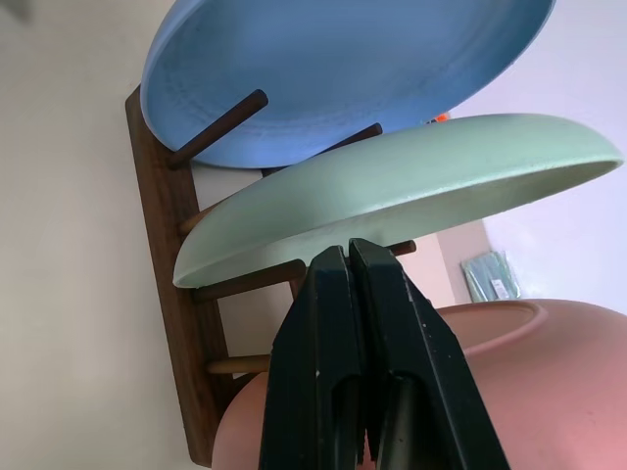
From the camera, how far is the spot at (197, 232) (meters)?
0.127 m
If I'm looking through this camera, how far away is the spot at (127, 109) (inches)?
8.7 in
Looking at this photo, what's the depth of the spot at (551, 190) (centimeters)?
15.4 cm
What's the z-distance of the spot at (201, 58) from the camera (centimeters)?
16.5 cm
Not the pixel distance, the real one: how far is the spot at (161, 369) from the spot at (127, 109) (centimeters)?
14.7 cm
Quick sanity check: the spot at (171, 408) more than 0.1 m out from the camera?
yes
